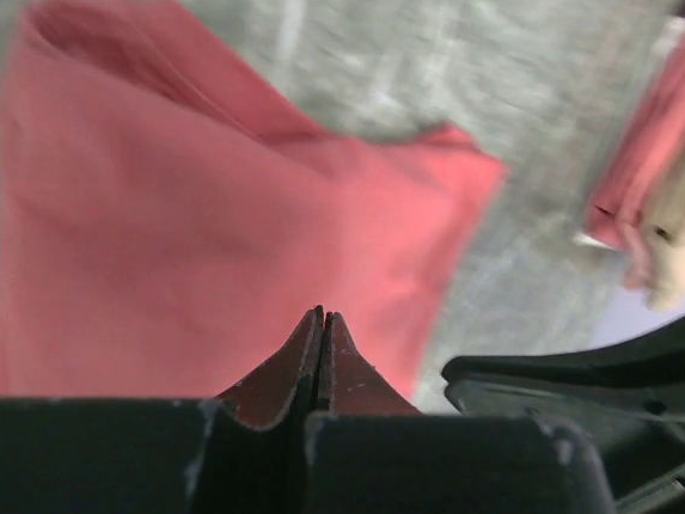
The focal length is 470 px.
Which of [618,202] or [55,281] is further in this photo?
[618,202]

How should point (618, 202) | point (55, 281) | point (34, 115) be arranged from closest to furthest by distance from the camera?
point (34, 115)
point (55, 281)
point (618, 202)

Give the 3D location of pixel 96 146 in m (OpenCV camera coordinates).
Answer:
(-0.080, -0.036, 0.152)

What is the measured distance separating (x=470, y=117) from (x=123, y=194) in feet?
0.71

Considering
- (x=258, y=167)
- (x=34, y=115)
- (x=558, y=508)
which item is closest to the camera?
(x=558, y=508)

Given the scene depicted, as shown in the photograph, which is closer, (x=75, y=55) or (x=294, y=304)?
(x=75, y=55)

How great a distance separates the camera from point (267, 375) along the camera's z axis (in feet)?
0.30

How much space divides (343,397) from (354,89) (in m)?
0.18

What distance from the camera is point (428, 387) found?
407 millimetres

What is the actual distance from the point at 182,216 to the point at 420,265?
15.6 centimetres

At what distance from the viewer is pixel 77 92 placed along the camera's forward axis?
14.4 centimetres

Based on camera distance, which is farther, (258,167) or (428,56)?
(428,56)

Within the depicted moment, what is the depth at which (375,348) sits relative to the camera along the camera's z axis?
0.953ft

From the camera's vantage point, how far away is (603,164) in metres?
0.45

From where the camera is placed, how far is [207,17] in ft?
0.57

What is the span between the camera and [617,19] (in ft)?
1.20

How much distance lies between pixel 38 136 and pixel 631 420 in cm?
23.6

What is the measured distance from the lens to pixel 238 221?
7.57 inches

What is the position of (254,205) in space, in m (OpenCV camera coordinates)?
(-0.036, -0.021, 0.193)

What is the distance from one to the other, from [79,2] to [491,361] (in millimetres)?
200

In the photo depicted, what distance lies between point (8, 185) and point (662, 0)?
1.629ft

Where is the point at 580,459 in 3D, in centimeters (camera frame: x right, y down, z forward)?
(1.6, 1.4, 3.1)

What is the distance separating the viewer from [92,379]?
18.2 centimetres
